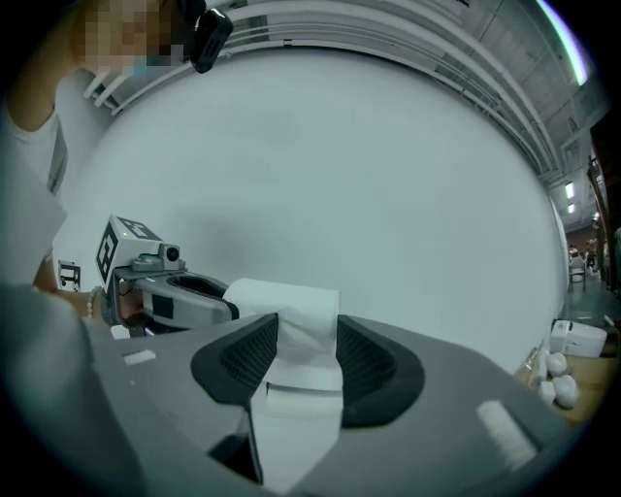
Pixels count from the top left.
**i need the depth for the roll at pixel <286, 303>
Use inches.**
About 4.5 inches from the camera.

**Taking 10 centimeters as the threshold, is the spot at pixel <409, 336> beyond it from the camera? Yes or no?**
no

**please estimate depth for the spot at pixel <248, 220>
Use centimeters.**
The spot at pixel <248, 220> sits about 22.6 centimeters away.

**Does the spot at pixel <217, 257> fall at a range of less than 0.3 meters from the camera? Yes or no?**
yes

